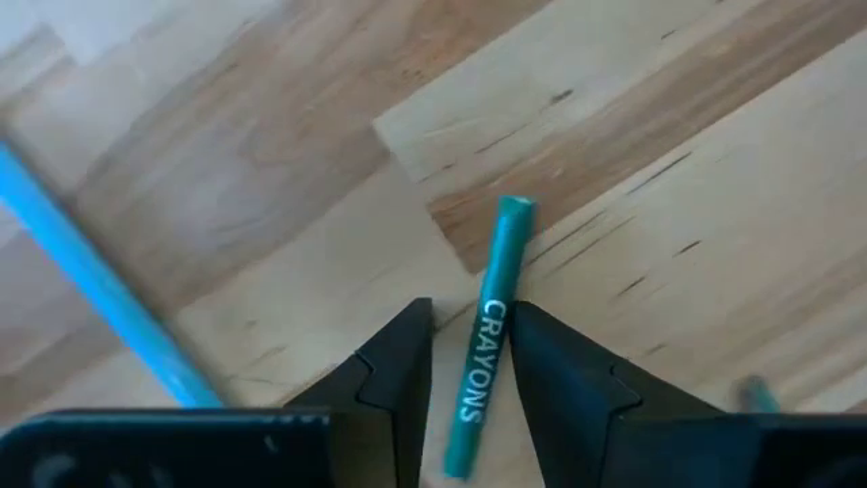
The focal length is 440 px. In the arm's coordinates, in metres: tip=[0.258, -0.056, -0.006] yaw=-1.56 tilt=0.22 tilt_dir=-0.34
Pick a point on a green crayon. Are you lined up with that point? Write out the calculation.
Green crayon: at (495, 271)
Going straight down, the gripper lands at: (477, 324)
Gap right in the image ≈ 0.003 m
Gap up in the image ≈ 0.015 m
Image right, in the arm's axes = (cos(yaw), sin(yaw)) = (cos(-1.56), sin(-1.56)) = (0.011, -1.000)
Image up, in the arm's axes = (-sin(yaw), cos(yaw)) = (1.000, 0.011)
Move = gap right × image right + gap up × image up = 0.003 × (0.011, -1.000) + 0.015 × (1.000, 0.011) = (0.015, -0.003) m
New position = tip + move = (0.258, -0.056) + (0.015, -0.003) = (0.273, -0.059) m
Distance to move = √(0.015² + (-0.003)²) = 0.015 m
Lined up (within 0.02 m)? 0.015 < 0.02, so yes
